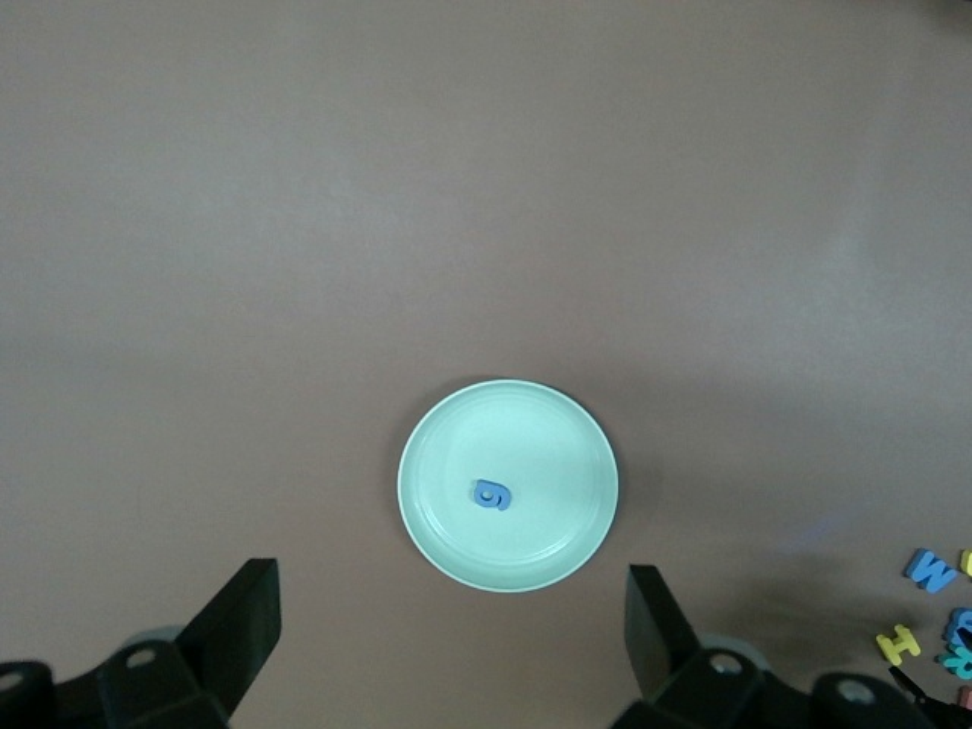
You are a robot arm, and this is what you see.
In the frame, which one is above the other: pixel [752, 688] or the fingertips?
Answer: the fingertips
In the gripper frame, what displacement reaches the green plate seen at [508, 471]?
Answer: right 2.6 centimeters, down 6.6 centimeters, forward 38.4 centimeters
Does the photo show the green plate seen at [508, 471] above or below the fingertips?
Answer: above
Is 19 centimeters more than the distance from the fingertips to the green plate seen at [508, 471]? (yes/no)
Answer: no
